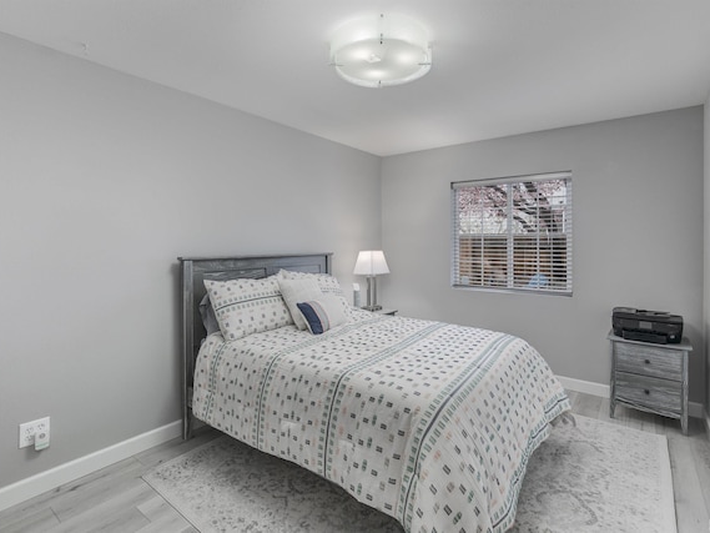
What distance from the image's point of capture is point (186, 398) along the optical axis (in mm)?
2768

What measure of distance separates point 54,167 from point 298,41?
5.01ft

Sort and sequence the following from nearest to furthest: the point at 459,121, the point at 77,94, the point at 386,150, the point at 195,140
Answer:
1. the point at 77,94
2. the point at 195,140
3. the point at 459,121
4. the point at 386,150

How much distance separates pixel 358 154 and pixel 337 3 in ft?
8.74

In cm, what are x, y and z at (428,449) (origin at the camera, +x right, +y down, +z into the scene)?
(29, 71, 153)

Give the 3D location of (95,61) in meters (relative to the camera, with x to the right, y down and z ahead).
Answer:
(-1.54, -1.22, 2.38)

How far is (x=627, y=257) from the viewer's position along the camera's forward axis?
3.32m

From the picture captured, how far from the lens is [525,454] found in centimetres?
195

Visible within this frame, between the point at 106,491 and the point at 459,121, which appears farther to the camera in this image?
the point at 459,121

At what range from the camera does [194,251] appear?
2894 millimetres

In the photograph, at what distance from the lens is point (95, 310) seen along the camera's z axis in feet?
7.91

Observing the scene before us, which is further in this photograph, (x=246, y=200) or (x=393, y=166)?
(x=393, y=166)

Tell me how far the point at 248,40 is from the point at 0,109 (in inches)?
51.6

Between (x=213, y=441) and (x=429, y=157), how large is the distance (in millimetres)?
3418

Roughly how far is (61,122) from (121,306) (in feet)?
3.64

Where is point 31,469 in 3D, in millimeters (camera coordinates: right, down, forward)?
(-1756, 1106, 2184)

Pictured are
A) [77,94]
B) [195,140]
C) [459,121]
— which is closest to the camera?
[77,94]

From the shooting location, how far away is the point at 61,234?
227 centimetres

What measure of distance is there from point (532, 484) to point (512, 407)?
564 millimetres

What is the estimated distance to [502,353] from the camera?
2285 millimetres

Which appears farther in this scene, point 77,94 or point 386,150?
point 386,150

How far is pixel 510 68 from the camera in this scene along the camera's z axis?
2400mm

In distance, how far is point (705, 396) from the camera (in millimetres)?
2944
